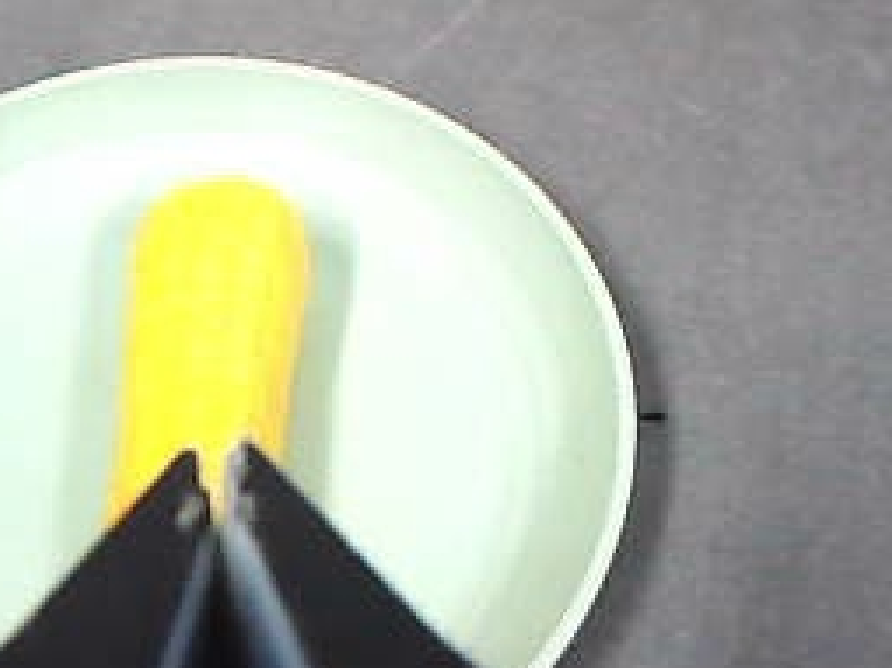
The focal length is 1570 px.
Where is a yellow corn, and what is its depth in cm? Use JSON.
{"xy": [218, 267], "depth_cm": 33.2}
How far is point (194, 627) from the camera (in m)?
0.107
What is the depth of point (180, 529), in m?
0.111
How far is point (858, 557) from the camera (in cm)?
31.8
